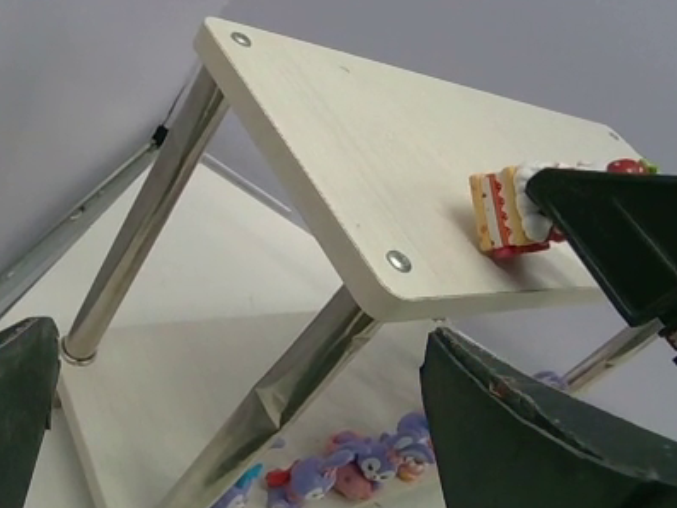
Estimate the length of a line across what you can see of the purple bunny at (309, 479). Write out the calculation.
Physical span ≈ 3.1 cm
Edge pixels: (301, 459), (317, 498)
Span in the image = √((317 − 301)² + (498 − 459)²) = 42 px
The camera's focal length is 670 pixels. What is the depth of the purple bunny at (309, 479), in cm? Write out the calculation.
Depth = focal length × physical span / span in the image = 670 × 3.1 / 42 = 49.5 cm
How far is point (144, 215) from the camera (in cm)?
42.9
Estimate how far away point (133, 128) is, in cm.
80.8
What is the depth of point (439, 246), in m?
0.305
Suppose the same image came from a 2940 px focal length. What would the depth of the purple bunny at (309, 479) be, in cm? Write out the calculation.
Depth = focal length × physical span / span in the image = 2940 × 3.1 / 42 = 217.0 cm
